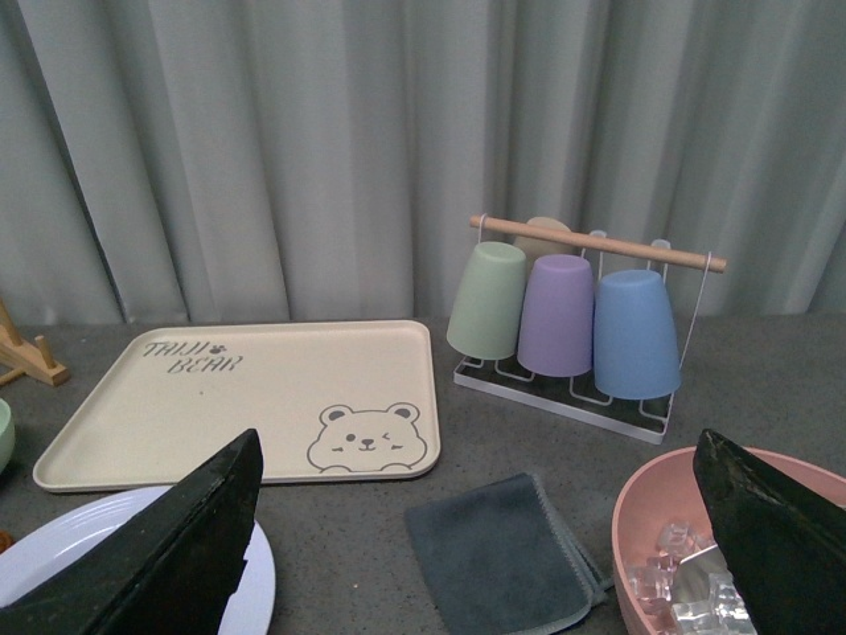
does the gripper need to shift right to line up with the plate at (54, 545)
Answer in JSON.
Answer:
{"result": false}
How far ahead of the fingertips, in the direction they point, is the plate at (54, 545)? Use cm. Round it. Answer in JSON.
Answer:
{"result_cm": 19}
